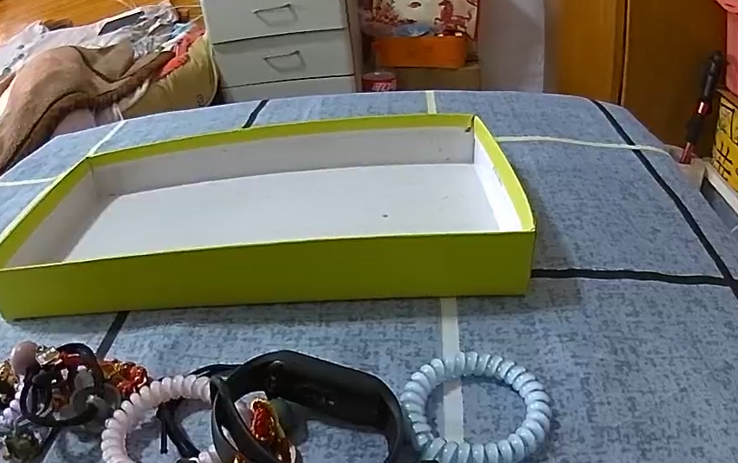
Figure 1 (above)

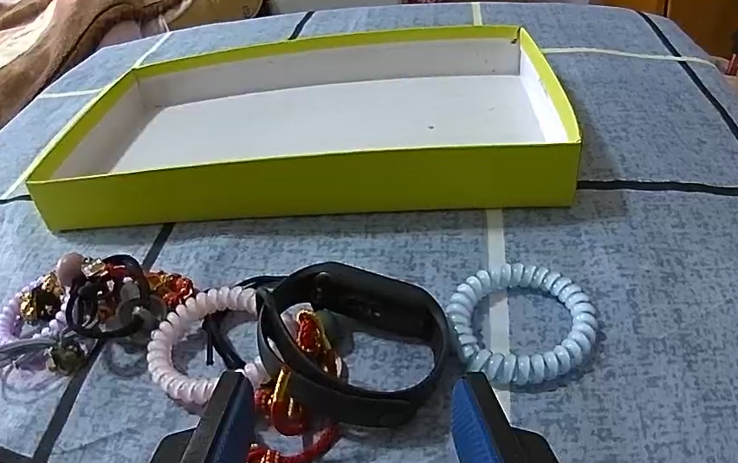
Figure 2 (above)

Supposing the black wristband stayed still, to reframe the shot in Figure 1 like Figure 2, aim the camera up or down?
down
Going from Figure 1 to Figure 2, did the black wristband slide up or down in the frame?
up
